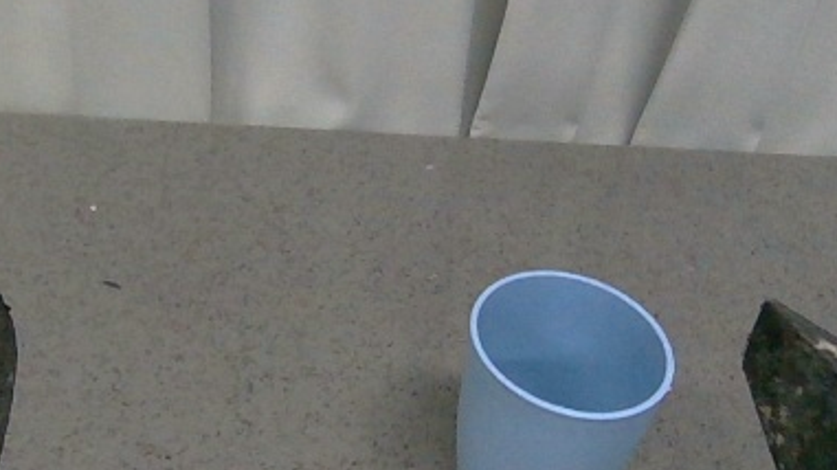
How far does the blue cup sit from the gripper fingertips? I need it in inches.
The blue cup sits 9.7 inches from the gripper's fingertips.
